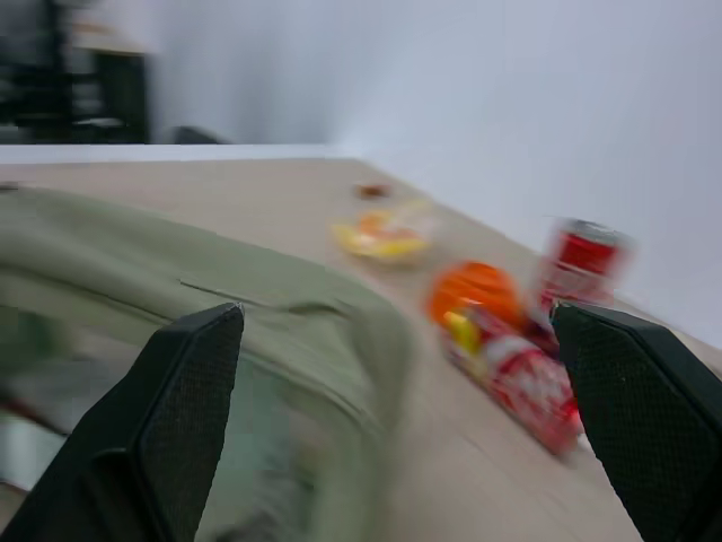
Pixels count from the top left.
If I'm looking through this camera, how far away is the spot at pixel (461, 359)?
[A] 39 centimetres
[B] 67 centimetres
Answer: A
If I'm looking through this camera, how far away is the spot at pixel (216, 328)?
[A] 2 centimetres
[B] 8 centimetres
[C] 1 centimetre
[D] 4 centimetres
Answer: B
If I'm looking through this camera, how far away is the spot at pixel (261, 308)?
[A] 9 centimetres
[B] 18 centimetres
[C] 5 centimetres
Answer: B
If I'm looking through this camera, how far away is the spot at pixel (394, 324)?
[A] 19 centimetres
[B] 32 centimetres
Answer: A
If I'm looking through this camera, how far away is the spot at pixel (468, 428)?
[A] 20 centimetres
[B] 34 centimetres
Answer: B
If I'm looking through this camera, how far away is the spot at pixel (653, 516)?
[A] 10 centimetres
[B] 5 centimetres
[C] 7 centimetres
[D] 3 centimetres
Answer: C
